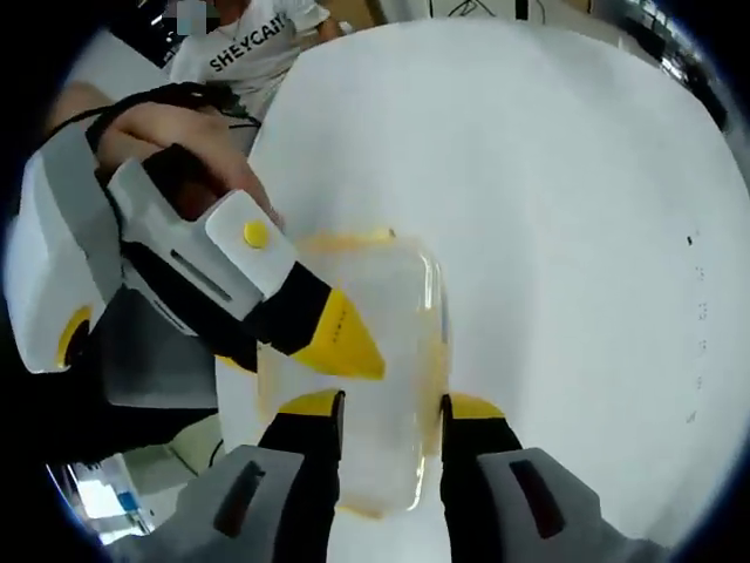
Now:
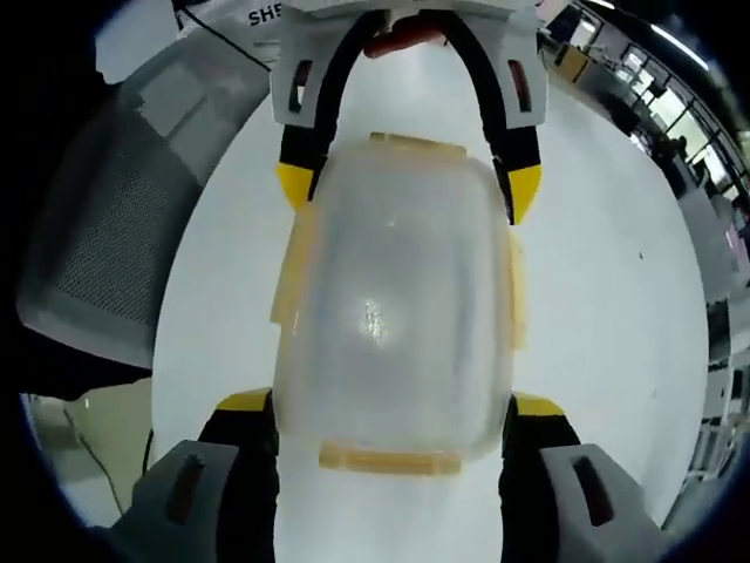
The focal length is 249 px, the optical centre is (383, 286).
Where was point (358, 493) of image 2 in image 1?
[358, 497]
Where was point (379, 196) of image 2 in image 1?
hidden
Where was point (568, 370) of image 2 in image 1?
[563, 413]
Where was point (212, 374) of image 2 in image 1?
[256, 412]
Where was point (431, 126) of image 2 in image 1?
[402, 141]
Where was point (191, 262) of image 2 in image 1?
hidden
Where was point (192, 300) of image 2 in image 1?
hidden
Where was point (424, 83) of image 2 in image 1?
[395, 80]
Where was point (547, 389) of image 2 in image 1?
[532, 434]
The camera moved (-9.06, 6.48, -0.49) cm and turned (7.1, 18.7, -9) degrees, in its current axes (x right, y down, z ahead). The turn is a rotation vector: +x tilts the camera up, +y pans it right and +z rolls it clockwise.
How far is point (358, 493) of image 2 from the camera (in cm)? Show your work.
Match in image 1: (358, 497)
Lens distortion: too large to triangulate
Depth ≈ 13.5 cm
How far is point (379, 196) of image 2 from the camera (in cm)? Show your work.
Match in image 1: hidden, so can't triangulate
Depth ≈ 13.9 cm
